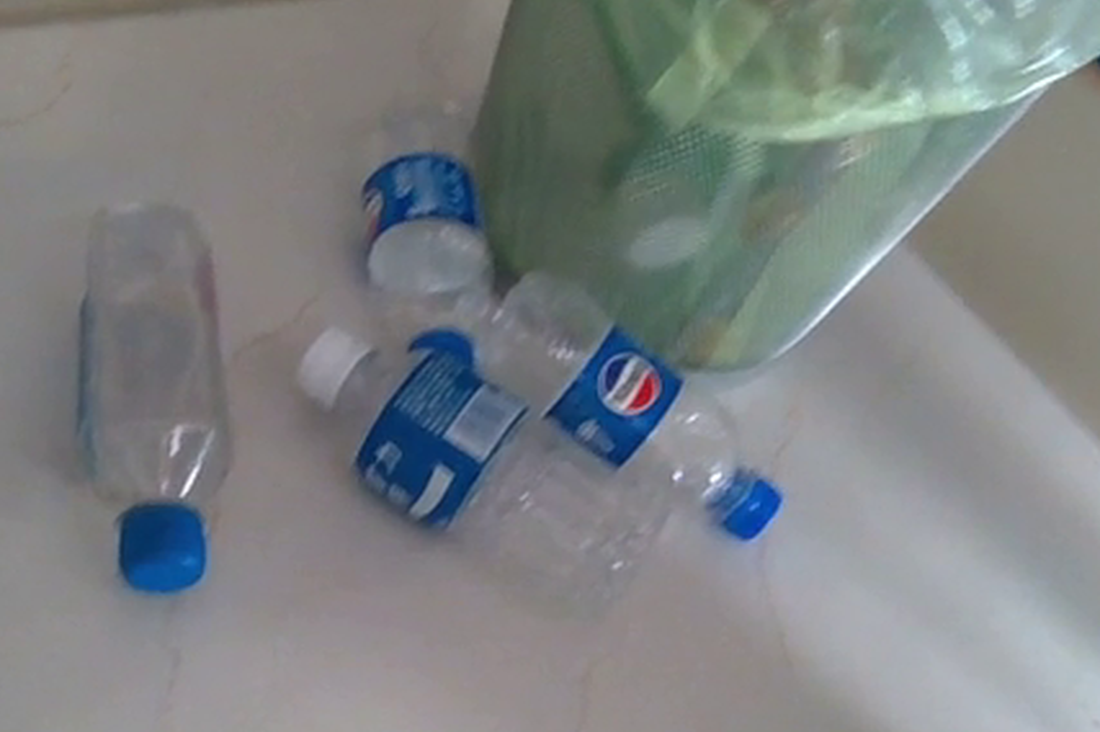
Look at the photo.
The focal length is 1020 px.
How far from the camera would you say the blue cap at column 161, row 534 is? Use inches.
13.9 inches
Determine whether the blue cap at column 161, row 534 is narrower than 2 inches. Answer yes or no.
yes
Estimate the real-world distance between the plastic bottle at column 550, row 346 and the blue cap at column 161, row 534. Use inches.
7.5 inches
